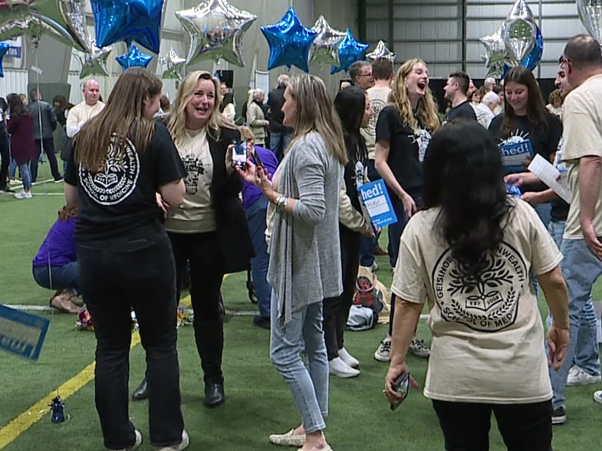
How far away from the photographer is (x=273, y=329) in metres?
3.70

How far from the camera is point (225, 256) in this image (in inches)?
169

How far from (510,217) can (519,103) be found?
273 centimetres

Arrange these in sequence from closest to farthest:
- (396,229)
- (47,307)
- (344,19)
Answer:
(396,229), (47,307), (344,19)

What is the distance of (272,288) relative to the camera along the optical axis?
3733mm

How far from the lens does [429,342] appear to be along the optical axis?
228 inches

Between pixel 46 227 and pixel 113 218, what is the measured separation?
306 inches

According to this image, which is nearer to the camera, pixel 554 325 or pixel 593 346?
pixel 554 325

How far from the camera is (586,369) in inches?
194

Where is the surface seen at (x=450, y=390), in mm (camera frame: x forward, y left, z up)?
(2533, -441, -487)

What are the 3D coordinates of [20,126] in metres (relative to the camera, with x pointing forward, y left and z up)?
(13.78, 4.55, 1.60)

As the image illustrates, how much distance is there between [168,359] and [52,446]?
751 mm

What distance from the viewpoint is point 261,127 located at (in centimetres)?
1548

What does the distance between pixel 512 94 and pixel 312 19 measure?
918 inches

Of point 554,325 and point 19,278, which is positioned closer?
point 554,325

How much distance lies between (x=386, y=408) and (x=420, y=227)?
223 centimetres

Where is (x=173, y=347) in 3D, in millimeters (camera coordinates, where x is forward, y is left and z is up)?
(3853, 575, -552)

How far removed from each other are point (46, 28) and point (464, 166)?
326cm

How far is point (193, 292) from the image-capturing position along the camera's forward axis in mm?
4427

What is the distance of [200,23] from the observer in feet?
29.4

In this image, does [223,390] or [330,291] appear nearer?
[330,291]

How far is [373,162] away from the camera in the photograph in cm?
651

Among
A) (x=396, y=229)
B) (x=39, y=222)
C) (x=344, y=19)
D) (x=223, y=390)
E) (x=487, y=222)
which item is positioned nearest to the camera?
(x=487, y=222)
